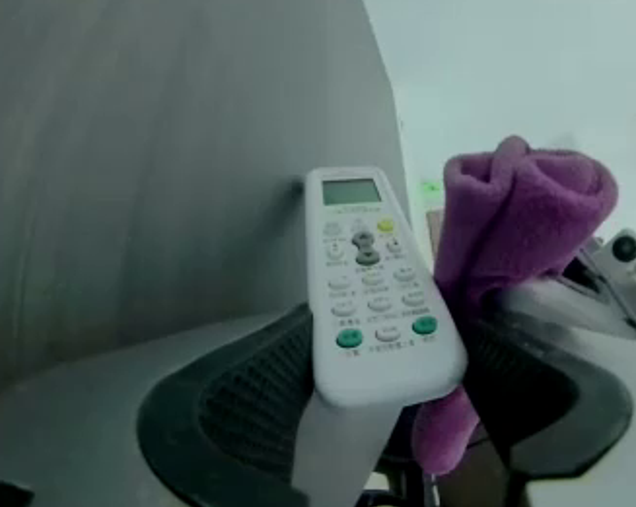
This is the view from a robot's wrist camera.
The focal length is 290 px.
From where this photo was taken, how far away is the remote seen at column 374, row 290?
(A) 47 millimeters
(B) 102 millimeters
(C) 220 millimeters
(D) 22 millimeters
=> B
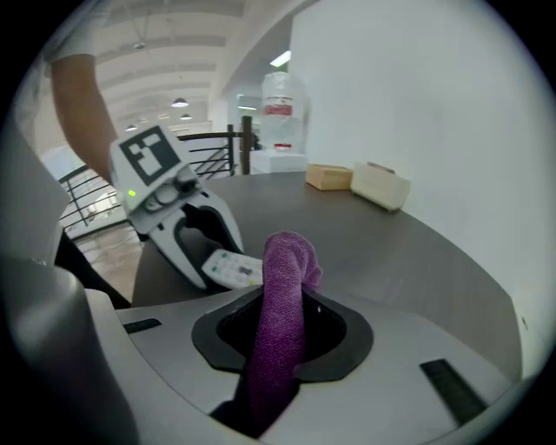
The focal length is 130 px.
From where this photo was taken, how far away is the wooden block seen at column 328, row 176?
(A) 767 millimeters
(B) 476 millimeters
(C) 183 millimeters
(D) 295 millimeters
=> B
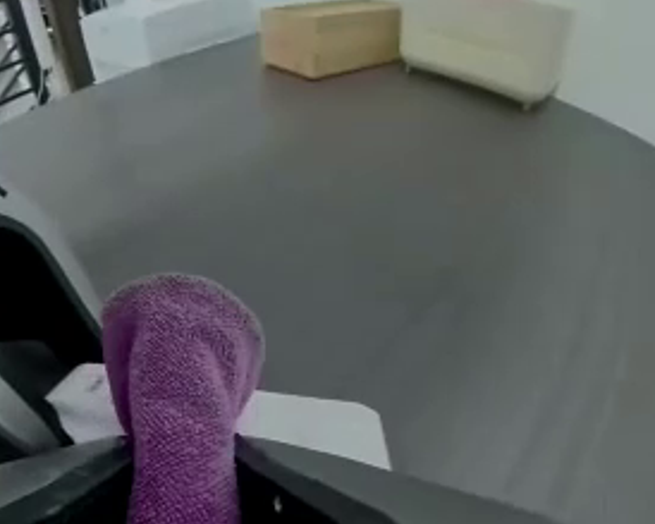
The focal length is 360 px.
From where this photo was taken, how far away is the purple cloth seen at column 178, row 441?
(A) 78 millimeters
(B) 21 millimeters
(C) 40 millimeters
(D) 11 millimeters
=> A
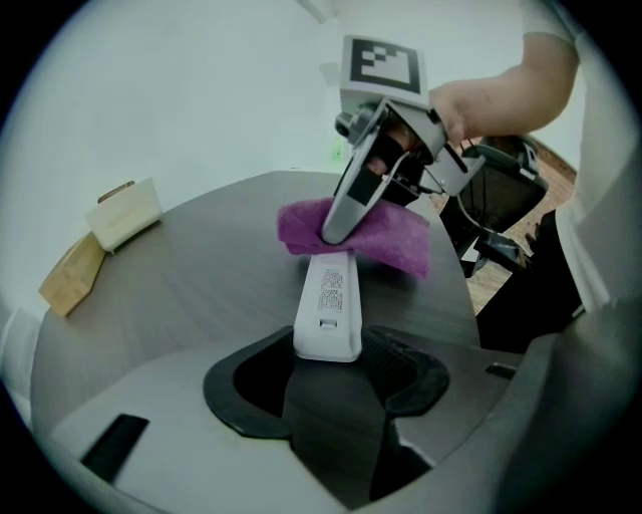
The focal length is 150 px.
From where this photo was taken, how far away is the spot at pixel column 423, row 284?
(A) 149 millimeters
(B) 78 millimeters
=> A
